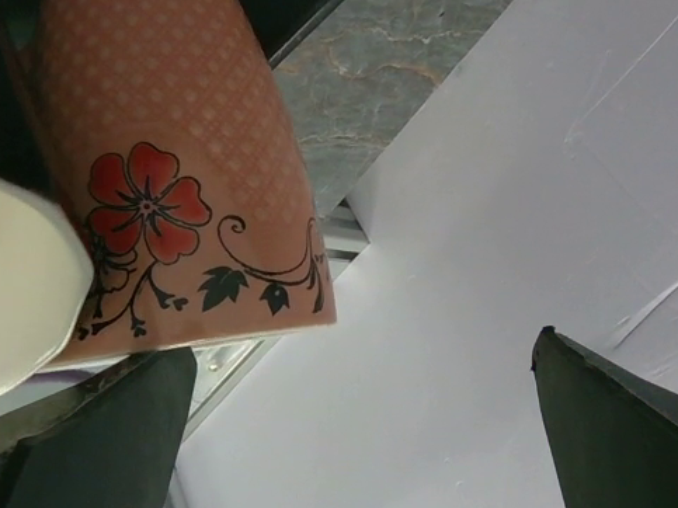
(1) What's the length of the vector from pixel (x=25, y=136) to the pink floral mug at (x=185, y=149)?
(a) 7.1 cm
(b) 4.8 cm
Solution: b
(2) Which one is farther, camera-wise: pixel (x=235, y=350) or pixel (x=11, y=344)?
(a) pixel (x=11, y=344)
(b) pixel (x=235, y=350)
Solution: b
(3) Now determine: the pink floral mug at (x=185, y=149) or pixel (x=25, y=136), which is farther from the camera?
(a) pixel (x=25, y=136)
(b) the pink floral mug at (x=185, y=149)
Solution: b
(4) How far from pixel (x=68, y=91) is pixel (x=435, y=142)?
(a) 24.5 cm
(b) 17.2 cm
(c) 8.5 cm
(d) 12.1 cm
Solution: a
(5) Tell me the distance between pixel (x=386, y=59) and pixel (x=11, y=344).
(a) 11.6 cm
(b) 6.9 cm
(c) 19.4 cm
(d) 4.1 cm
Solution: c
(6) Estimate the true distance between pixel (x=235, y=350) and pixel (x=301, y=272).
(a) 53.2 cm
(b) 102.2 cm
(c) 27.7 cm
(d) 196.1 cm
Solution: c
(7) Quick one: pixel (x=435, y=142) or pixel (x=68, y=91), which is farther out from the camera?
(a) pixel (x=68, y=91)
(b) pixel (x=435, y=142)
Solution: b
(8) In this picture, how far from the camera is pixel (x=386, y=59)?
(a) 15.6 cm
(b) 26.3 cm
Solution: b
